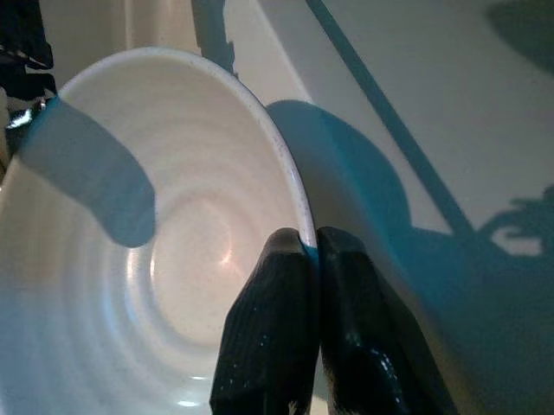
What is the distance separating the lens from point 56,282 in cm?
17.6

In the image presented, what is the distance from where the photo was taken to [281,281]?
0.228 feet

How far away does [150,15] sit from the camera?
374 mm

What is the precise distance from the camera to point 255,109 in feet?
0.301

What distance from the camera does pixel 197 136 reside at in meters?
0.146

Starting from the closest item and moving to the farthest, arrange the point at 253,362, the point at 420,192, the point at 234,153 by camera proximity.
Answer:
the point at 253,362
the point at 234,153
the point at 420,192

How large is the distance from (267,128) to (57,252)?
0.148 m

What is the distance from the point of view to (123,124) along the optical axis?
6.14 inches

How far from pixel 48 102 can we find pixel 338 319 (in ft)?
0.505

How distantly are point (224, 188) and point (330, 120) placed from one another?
0.056 m

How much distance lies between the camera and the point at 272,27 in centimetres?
18.3

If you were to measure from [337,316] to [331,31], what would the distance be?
0.631ft

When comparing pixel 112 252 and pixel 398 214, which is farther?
pixel 112 252

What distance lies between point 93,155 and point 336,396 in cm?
15.2

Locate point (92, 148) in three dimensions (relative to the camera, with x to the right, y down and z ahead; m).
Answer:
(-0.087, -0.028, 0.164)

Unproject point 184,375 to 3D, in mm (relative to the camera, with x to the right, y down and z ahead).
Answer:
(-41, 73, 152)

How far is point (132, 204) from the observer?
0.174 meters

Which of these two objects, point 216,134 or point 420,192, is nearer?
point 216,134

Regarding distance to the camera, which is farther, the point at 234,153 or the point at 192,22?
the point at 192,22

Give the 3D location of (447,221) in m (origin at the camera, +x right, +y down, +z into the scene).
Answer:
(0.075, 0.006, 0.156)

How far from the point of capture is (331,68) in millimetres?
185

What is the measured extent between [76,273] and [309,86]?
0.488 ft

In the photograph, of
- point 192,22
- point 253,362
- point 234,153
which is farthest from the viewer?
point 192,22
